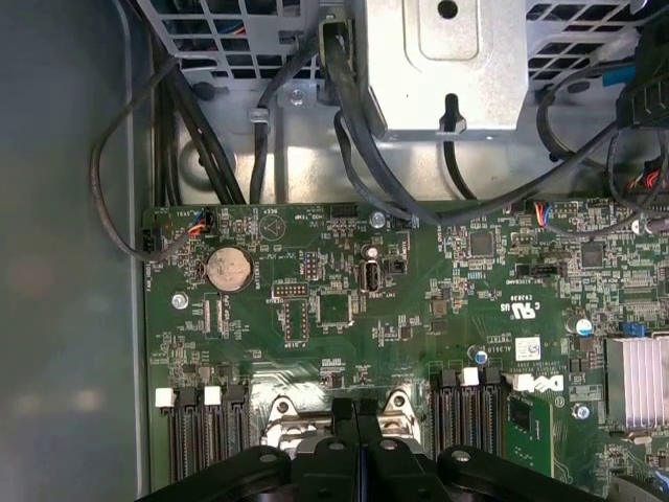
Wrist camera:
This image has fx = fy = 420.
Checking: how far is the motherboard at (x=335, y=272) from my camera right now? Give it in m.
approximately 0.200 m
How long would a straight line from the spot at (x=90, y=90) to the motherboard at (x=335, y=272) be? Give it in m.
approximately 0.124 m
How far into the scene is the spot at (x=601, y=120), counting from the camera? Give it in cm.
approximately 22.6 cm
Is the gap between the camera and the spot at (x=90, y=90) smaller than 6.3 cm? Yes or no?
no
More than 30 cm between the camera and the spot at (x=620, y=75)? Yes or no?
no
